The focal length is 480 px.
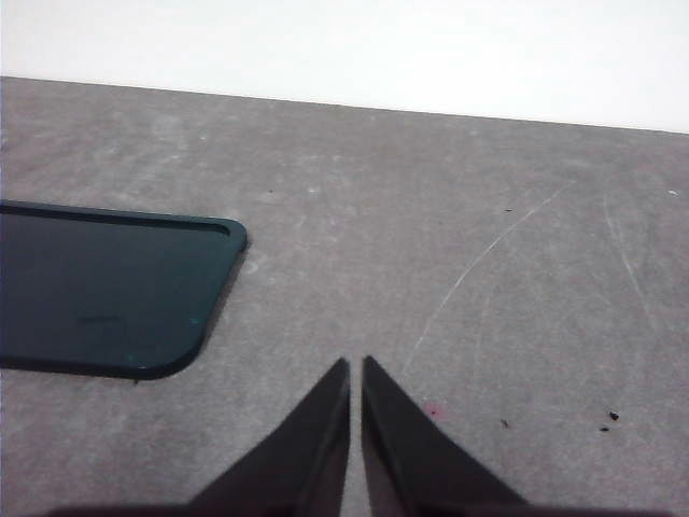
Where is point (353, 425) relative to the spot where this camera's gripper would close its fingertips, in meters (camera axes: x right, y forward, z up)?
(-0.001, 0.121, -0.055)

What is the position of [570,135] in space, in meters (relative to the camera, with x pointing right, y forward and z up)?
(0.289, 0.649, 0.162)

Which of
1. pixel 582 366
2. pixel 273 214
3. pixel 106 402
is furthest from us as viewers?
pixel 273 214

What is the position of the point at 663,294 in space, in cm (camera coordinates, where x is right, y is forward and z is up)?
(22.9, 36.0, -2.8)

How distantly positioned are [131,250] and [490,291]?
260 mm

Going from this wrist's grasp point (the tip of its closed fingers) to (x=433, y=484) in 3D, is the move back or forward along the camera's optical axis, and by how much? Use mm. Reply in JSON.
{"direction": "back", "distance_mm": 53}

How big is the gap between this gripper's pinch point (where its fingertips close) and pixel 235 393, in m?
0.153

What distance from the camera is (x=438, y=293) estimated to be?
1.117 ft

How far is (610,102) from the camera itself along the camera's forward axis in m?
0.661

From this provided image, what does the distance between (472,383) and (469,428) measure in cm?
3.1

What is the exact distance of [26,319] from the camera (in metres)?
0.286

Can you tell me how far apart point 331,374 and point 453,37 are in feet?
2.020

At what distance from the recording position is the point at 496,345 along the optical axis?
30.1cm

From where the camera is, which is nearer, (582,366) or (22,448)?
(22,448)

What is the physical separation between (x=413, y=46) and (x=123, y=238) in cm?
45.1

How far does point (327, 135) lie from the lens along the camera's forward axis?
23.08 inches

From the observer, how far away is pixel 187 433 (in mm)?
235

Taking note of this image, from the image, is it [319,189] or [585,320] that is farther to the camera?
[319,189]

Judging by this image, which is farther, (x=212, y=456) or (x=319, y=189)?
(x=319, y=189)

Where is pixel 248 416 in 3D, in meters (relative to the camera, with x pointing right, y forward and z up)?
(-0.053, 0.245, -0.080)

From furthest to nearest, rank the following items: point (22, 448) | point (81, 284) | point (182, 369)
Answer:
point (81, 284), point (182, 369), point (22, 448)

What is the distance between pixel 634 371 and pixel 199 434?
0.817ft

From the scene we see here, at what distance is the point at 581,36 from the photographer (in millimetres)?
618

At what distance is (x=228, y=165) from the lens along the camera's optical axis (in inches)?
19.45

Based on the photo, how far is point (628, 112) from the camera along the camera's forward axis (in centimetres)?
66.7

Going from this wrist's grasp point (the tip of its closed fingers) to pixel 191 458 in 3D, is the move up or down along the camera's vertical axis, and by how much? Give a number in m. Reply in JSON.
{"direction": "down", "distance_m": 0.063}

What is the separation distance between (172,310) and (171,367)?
47 millimetres
